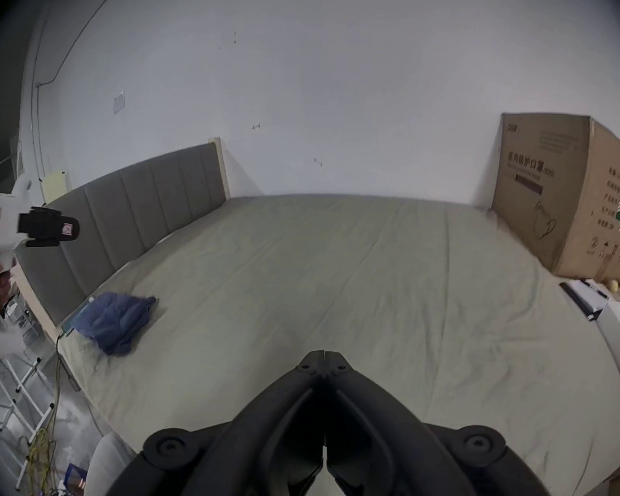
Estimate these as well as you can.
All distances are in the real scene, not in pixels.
the spot at pixel column 244, row 170 ↔ the spot at pixel column 258, row 404 distance - 131.6 cm
the spot at pixel column 181, row 196 depth (from camera) - 93.7 cm
lens-to-spot at pixel column 458, row 165 distance - 86.8 cm
the spot at pixel column 244, row 170 camera distance - 122.2 cm
more distant of the spot at pixel column 325, row 177 / the spot at pixel column 258, row 404 - the spot at pixel column 325, row 177
